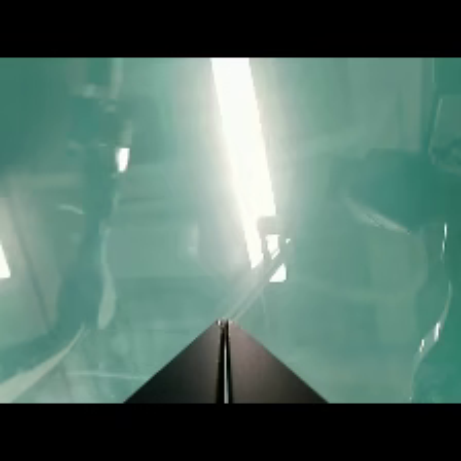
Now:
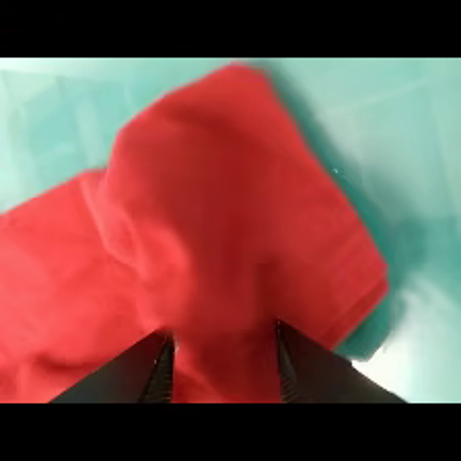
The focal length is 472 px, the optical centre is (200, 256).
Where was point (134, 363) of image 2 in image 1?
on the gripper
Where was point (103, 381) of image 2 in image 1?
on the gripper
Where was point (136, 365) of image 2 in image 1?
on the gripper
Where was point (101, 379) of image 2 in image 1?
on the gripper
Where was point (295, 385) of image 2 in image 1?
on the gripper
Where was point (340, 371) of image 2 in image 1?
on the gripper
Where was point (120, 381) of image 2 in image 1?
on the gripper
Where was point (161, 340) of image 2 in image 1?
on the gripper
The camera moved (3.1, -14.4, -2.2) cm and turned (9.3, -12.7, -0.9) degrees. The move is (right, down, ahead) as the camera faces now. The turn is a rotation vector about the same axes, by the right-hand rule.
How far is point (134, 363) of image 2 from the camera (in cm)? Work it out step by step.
Same point in image 1: it moves with the camera, so can't triangulate
Depth ≈ 12.9 cm
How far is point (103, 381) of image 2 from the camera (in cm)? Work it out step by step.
Same point in image 1: it moves with the camera, so can't triangulate
Depth ≈ 11.7 cm
